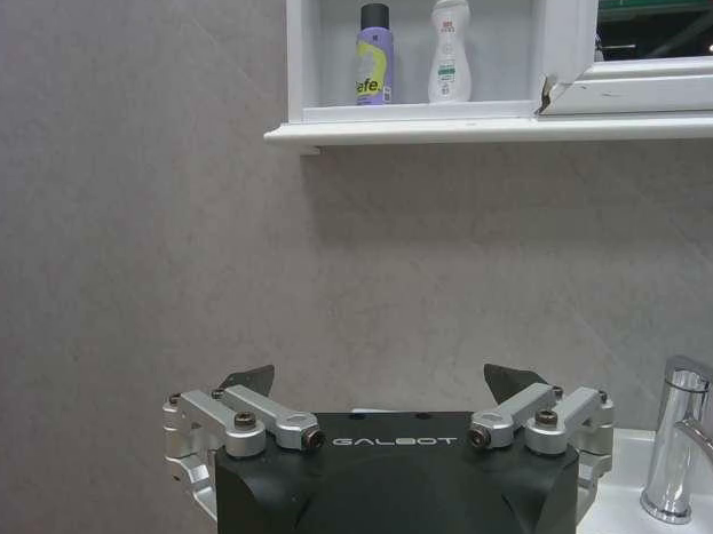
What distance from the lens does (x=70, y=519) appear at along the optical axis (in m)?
0.786

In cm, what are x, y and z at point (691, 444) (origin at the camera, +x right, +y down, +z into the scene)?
(37.5, 19.8, 49.3)

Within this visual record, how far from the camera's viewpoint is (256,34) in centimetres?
60.8

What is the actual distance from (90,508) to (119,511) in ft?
0.186

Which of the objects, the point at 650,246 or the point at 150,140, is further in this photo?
the point at 150,140

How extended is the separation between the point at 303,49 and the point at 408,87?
149 mm

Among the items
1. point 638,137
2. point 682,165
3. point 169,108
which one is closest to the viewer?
point 638,137

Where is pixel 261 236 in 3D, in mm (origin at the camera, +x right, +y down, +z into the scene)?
(-137, -45, 648)

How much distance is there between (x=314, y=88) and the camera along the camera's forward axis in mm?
554

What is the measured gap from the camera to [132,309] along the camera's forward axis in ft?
2.308

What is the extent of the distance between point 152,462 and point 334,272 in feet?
1.498

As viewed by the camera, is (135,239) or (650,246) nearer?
(650,246)

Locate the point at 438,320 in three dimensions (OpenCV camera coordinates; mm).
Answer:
(114, 74, 617)

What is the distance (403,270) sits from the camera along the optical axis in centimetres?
61.7

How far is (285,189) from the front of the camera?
2.072ft

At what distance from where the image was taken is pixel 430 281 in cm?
61.2

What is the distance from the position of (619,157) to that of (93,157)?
2.422 ft

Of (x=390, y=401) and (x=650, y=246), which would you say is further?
(x=390, y=401)

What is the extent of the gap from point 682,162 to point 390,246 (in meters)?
0.369

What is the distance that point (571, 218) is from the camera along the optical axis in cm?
56.7

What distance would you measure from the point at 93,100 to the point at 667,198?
803 millimetres

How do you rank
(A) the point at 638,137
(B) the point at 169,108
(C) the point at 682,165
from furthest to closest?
(B) the point at 169,108
(C) the point at 682,165
(A) the point at 638,137

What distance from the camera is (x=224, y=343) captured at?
0.682 m
